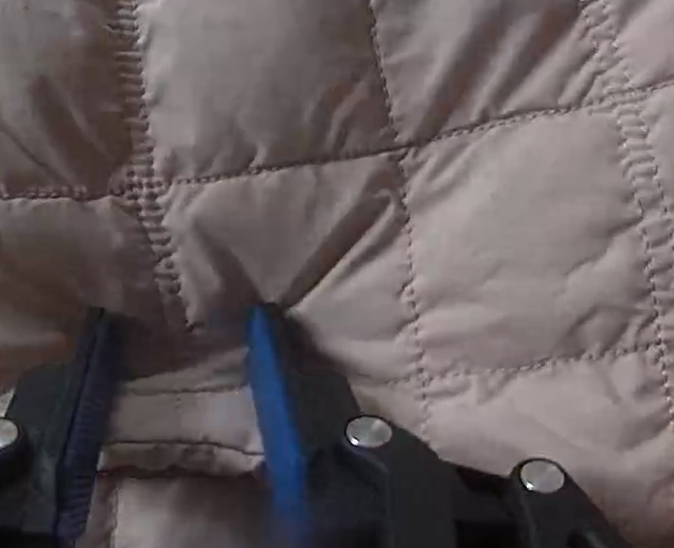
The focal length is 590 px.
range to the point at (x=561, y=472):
0.080m
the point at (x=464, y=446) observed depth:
0.105m
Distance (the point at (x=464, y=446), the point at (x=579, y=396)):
0.023m
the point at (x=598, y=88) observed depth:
0.106m
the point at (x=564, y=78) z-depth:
0.106m
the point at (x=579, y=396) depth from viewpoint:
0.102m
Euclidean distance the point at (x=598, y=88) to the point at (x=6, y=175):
0.126m
